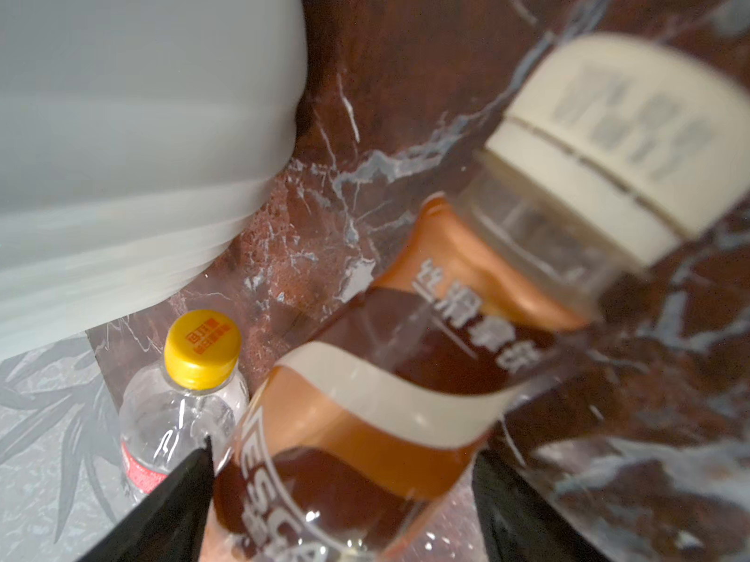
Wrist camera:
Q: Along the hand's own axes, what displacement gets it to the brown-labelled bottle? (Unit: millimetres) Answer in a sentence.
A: The displacement from the fingertips to the brown-labelled bottle in the end-effector frame is 40 mm to the right, 84 mm up and 17 mm back.
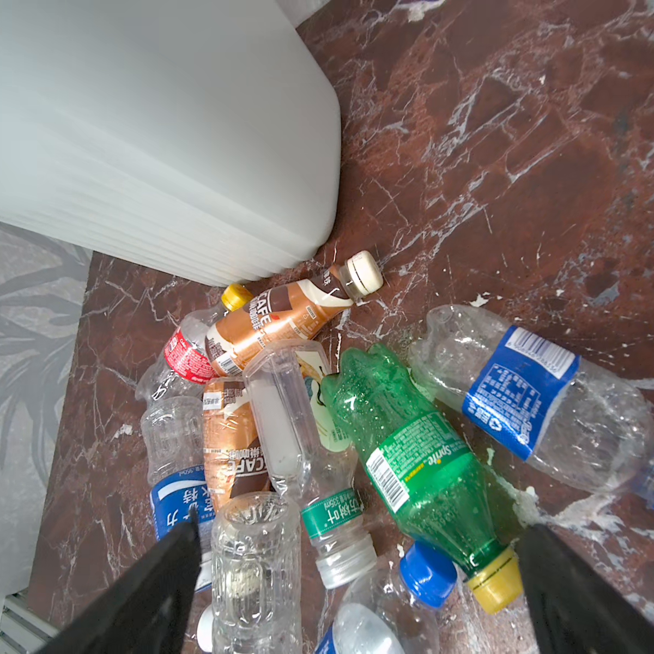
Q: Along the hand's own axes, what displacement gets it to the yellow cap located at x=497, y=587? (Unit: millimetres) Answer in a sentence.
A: The displacement from the fingertips to the yellow cap located at x=497, y=587 in the end-effector frame is 74 mm to the right, 105 mm down and 49 mm forward.
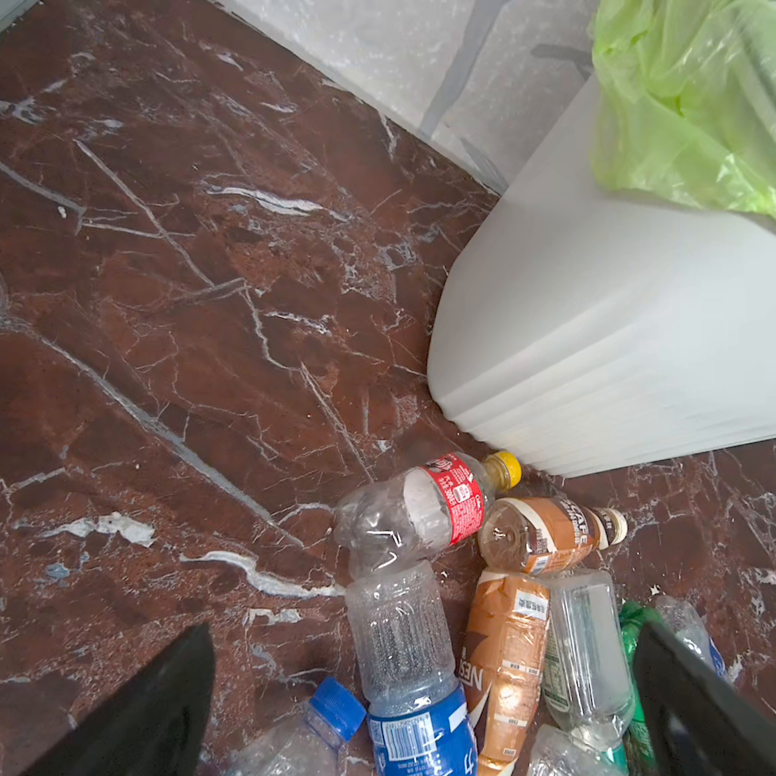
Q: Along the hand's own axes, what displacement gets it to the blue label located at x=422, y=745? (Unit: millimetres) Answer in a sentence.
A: The displacement from the fingertips to the blue label located at x=422, y=745 in the end-effector frame is 2 mm to the right, 195 mm down and 84 mm forward.
